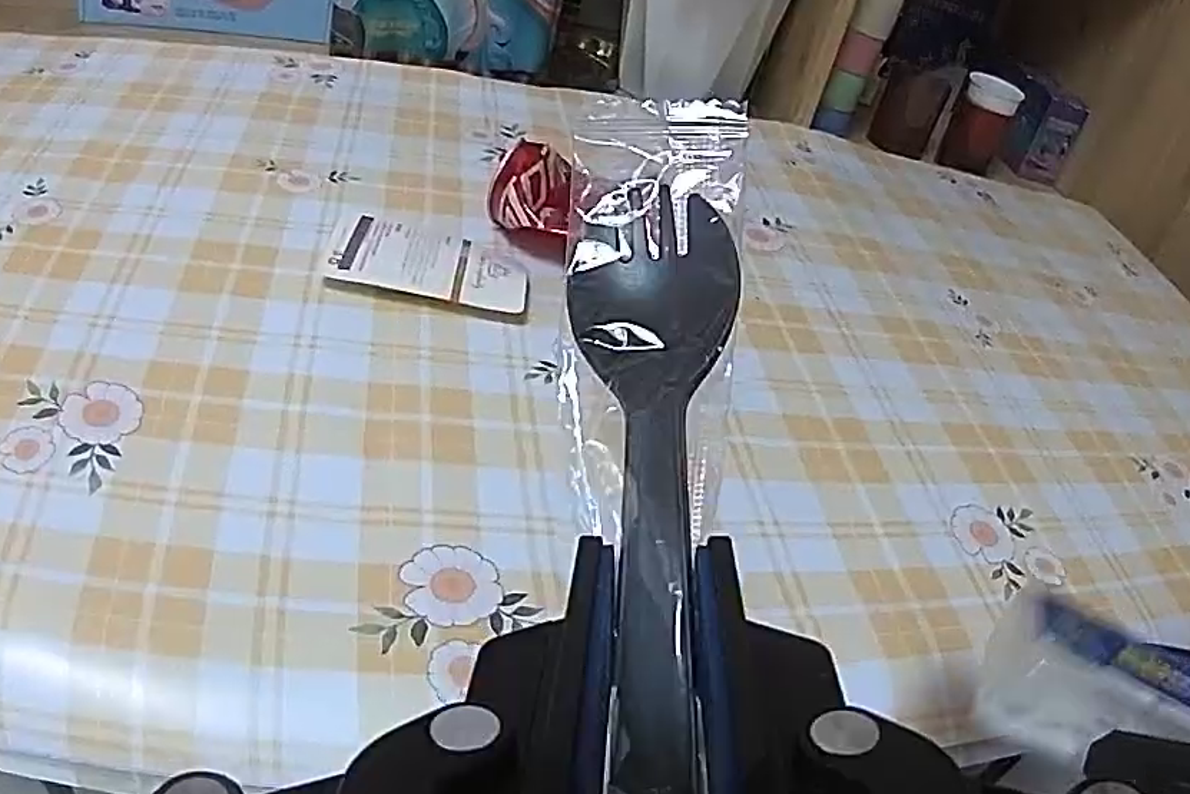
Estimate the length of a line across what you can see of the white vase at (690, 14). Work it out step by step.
True size ≈ 14.1 cm
Edges: (626, 0), (773, 33)
Apparent size = √((773 - 626)² + (33 - 0)²) = 151 px
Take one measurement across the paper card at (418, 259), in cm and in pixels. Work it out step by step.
True size ≈ 11.0 cm
Edges: (334, 242), (529, 282)
Apparent size = √((529 - 334)² + (282 - 242)²) = 199 px
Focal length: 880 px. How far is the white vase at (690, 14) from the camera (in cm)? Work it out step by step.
Distance = focal length · true size / apparent size = 880 · 14.1 / 151 = 82.2 cm
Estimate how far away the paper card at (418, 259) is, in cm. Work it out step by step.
Distance = focal length · true size / apparent size = 880 · 11.0 / 199 = 48.6 cm
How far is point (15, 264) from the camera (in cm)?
38.2
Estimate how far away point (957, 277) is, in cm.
66.8
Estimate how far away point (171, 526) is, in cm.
30.1
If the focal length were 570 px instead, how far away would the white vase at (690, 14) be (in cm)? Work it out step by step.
Distance = focal length · true size / apparent size = 570 · 14.1 / 151 = 53.2 cm
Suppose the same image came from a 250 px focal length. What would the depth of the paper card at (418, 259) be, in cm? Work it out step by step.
Distance = focal length · true size / apparent size = 250 · 11.0 / 199 = 13.8 cm
